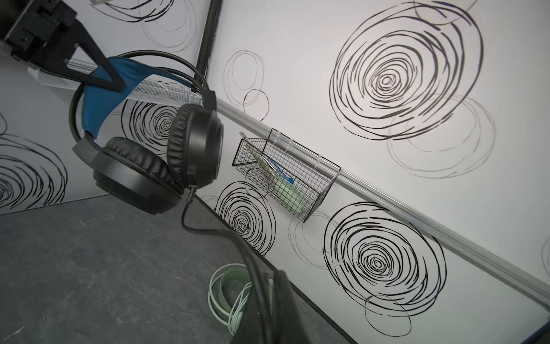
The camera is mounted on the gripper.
farther object (the spot at (274, 280) | the spot at (301, 40)) ... the spot at (301, 40)
direct distance the spot at (100, 104)–the spot at (281, 309) ... 34cm
depth to the spot at (43, 36) ... 20cm
